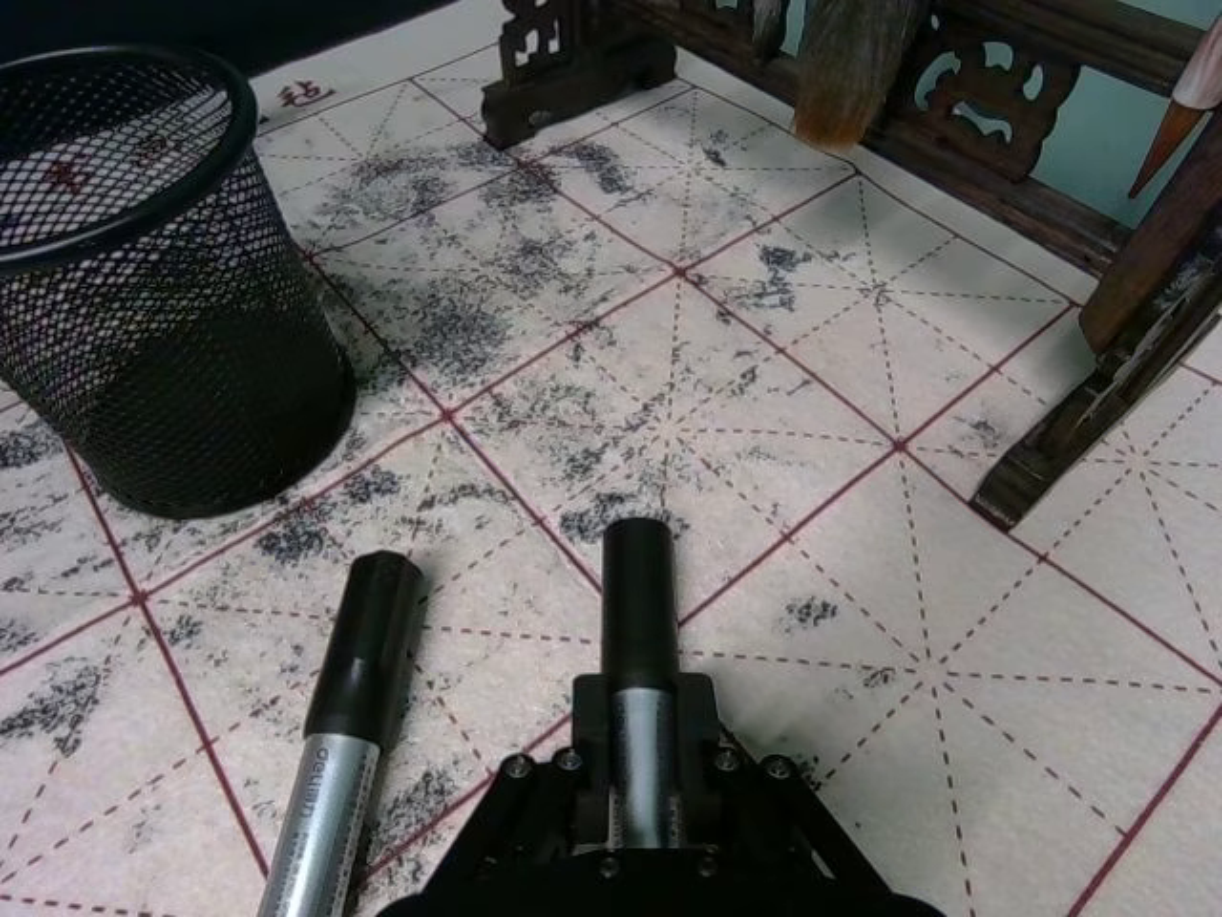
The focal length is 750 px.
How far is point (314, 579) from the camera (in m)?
0.209
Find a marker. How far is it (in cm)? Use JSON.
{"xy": [367, 663], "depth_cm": 17.5}
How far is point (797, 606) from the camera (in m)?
0.201
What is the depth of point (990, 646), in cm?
19.2
